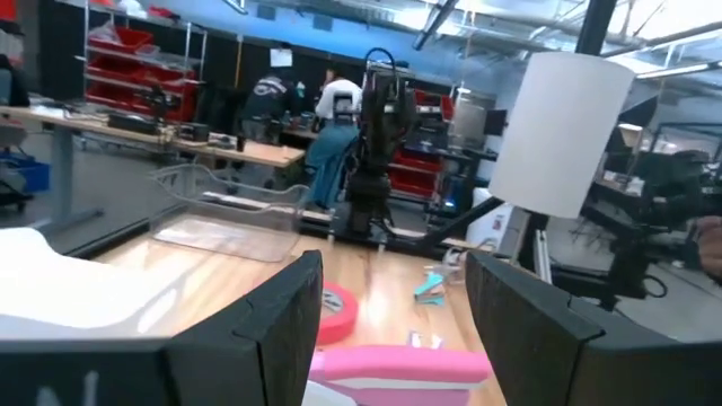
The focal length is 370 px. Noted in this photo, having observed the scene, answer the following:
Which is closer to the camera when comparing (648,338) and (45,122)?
(648,338)

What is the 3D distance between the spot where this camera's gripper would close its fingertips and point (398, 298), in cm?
48.1

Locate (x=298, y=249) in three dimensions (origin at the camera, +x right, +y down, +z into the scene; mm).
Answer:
(-124, 81, 690)

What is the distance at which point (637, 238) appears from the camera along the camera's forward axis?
710mm

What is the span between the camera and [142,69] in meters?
4.305

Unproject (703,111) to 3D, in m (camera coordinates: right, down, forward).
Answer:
(3.352, -0.944, 3.572)

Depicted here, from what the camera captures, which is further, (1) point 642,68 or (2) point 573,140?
(1) point 642,68

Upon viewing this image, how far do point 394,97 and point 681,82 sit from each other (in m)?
4.744

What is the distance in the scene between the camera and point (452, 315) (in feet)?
1.813

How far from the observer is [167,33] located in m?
4.351

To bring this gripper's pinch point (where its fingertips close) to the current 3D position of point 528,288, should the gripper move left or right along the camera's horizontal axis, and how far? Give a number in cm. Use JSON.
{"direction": "right", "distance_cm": 2.6}

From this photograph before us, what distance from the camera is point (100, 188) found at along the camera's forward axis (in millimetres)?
3304

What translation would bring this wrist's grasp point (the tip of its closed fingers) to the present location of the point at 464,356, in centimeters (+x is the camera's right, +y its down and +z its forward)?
(7.8, 11.3, 20.9)

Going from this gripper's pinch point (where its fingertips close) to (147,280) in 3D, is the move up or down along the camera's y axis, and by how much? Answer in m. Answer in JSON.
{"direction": "down", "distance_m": 0.060}

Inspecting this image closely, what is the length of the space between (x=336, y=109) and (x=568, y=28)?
4921 millimetres

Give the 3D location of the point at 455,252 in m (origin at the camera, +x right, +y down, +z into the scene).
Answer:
(0.182, 0.090, 0.728)

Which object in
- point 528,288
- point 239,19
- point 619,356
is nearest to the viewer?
point 619,356

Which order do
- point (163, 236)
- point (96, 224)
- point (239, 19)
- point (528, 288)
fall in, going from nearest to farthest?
1. point (528, 288)
2. point (163, 236)
3. point (96, 224)
4. point (239, 19)

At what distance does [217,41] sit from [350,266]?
15.287ft

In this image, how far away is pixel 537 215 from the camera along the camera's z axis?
686 mm

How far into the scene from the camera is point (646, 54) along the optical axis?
3978 millimetres

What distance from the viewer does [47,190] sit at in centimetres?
293.9

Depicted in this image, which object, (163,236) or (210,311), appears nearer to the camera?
(210,311)

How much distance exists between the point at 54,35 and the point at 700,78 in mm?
6986

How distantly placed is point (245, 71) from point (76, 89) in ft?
6.334

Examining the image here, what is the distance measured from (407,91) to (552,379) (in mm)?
541

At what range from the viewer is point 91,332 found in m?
0.259
